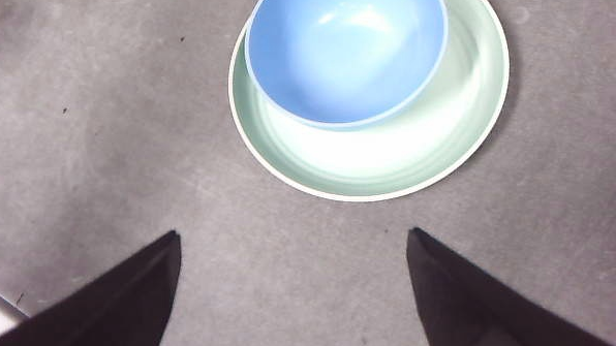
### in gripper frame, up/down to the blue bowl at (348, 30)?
up by 1.3 cm

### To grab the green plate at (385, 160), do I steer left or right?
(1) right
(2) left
1

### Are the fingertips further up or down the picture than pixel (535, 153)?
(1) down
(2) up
1

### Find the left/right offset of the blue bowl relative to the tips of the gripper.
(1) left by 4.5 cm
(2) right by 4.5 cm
2

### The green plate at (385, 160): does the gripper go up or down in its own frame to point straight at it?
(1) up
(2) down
2

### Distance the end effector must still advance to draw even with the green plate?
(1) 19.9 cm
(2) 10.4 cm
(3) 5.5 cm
1

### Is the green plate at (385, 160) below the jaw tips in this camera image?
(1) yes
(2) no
2

